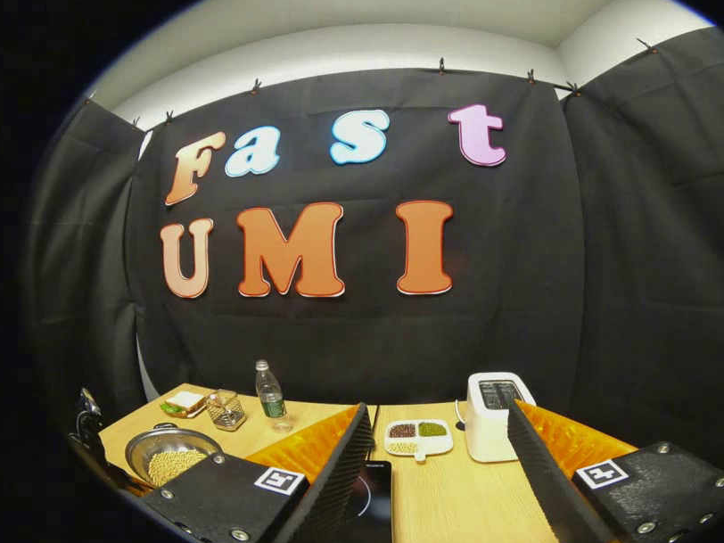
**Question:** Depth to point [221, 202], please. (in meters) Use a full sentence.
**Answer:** Seen from the camera, point [221, 202] lies at a depth of 0.934 m.

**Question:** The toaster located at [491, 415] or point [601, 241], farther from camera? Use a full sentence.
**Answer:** As for the toaster located at [491, 415] and point [601, 241], the farther away is point [601, 241].

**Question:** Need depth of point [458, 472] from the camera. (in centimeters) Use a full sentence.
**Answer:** From where the picture was taken, point [458, 472] is about 41.4 cm away.

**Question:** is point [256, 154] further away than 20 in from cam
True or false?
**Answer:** True

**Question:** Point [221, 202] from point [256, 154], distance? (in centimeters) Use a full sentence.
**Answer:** Point [256, 154] lies at a distance from point [221, 202] of about 22.9 cm.

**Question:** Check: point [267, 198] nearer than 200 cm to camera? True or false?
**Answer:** True

